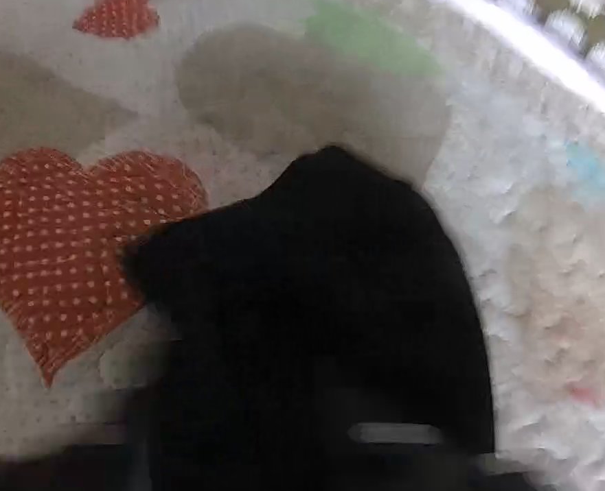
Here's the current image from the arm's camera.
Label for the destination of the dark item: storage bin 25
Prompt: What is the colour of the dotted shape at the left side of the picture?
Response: Red with pale dots

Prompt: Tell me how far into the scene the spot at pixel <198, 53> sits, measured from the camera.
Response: 0.171 m

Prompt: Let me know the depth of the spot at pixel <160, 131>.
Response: 0.149 m

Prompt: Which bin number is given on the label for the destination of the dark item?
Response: The label gives storage bin number 25.

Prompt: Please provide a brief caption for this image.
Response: Dark item on a heart-patterned quilted surface

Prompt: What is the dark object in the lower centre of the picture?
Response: It appears to be a piece of black fabric, possibly a garment, although its exact type is unclear.

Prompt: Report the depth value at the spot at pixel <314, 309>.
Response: 0.113 m

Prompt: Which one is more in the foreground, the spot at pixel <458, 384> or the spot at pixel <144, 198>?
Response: the spot at pixel <458, 384>

